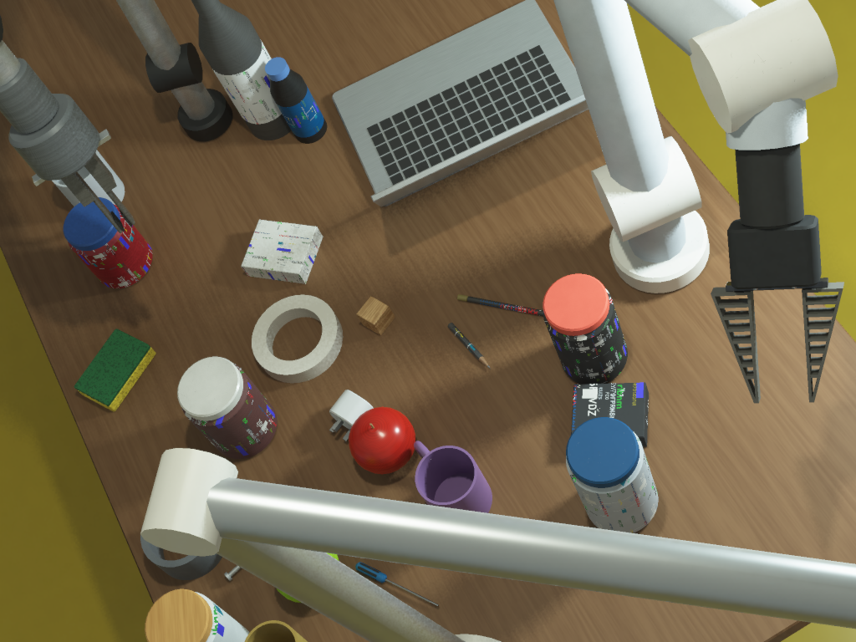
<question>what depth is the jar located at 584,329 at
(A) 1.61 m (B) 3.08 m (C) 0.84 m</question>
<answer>A</answer>
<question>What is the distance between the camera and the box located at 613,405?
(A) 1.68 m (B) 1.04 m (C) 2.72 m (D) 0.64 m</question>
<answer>A</answer>
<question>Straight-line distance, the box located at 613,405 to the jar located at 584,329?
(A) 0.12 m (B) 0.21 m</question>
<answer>A</answer>
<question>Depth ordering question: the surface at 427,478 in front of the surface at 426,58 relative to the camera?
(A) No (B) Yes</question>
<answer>B</answer>
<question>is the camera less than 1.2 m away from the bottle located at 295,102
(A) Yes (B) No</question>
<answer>B</answer>
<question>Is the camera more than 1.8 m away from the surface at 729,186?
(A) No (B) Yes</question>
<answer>B</answer>
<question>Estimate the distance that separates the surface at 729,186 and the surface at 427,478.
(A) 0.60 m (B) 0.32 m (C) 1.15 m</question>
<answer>C</answer>
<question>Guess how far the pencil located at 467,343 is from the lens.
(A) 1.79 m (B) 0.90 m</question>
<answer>A</answer>
